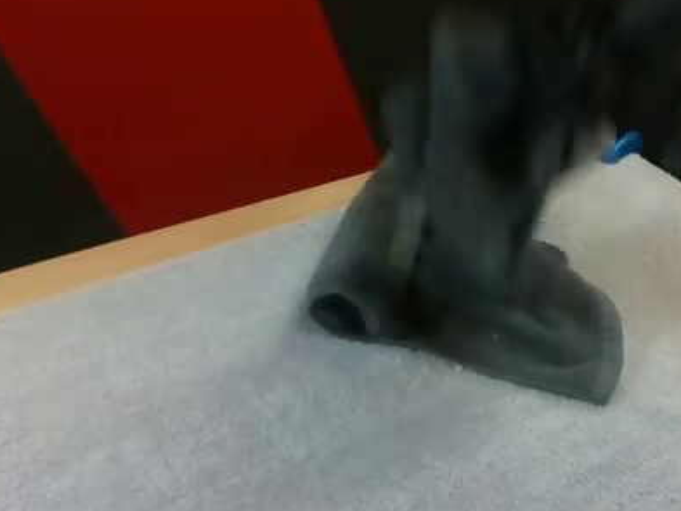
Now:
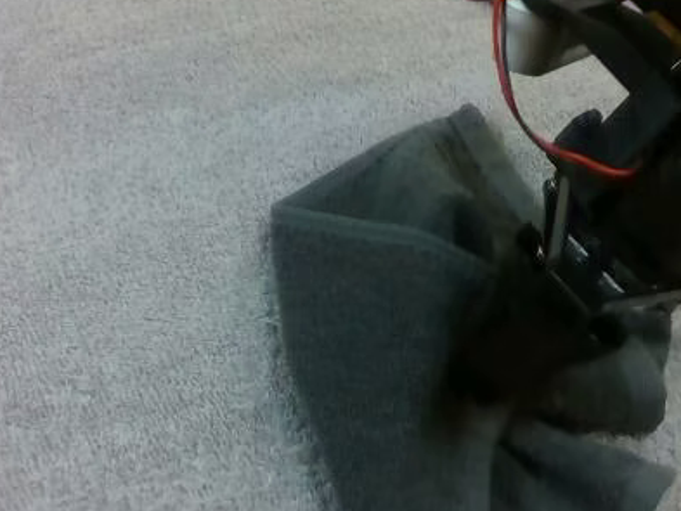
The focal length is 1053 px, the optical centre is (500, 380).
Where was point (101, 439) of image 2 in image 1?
out of view
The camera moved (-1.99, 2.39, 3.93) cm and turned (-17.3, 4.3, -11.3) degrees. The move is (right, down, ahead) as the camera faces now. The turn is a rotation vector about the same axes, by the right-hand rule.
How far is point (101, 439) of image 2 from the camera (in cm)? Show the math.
Same point in image 1: out of view, so can't triangulate
Depth ≈ 36.8 cm
